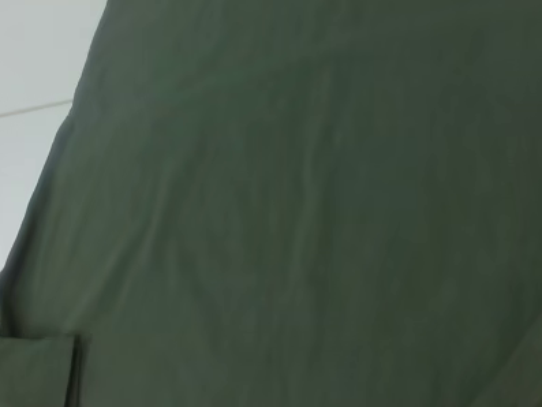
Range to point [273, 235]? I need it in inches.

I'd estimate 17.2in.

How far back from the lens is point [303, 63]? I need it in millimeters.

Estimated at 487mm.

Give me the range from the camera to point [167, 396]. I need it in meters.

Its depth is about 0.433m.

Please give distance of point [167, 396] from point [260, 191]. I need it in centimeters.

Around 12.1cm.

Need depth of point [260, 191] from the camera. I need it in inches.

Point [260, 191] sits about 18.1in away.

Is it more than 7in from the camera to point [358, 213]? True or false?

true

